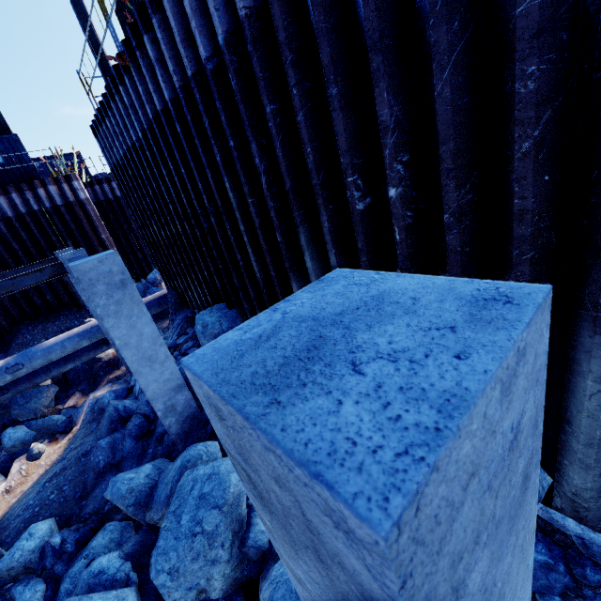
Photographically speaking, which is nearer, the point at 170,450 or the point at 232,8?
the point at 232,8

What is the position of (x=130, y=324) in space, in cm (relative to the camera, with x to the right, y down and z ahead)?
(-263, 37, 464)

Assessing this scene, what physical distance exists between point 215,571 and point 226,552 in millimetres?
187

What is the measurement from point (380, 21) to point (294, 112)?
132 centimetres

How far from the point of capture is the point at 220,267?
6578 mm

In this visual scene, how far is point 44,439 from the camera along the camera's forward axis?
29.2ft

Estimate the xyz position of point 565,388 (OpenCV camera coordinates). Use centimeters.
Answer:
(227, 75, 257)

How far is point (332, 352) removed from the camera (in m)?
0.61

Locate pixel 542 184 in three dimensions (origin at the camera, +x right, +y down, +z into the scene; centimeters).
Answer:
(163, -78, 202)

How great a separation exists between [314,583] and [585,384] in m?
2.70

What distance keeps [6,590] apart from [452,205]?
7892 millimetres

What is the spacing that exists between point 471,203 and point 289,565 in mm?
2606

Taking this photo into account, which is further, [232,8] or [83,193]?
[83,193]

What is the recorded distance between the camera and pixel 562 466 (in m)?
2.60

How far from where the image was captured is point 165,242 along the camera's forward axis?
8.95 m

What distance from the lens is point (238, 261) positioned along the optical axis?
6.08m

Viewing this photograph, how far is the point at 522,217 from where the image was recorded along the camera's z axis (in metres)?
2.15

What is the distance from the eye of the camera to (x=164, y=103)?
17.5 ft

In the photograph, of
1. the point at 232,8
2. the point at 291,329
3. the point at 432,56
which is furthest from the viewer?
the point at 232,8

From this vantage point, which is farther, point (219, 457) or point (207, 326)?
point (207, 326)

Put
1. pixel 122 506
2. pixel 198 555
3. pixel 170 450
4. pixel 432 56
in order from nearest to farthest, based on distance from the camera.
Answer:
pixel 432 56 → pixel 198 555 → pixel 122 506 → pixel 170 450

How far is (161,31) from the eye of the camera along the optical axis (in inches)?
171

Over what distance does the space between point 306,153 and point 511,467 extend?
339cm
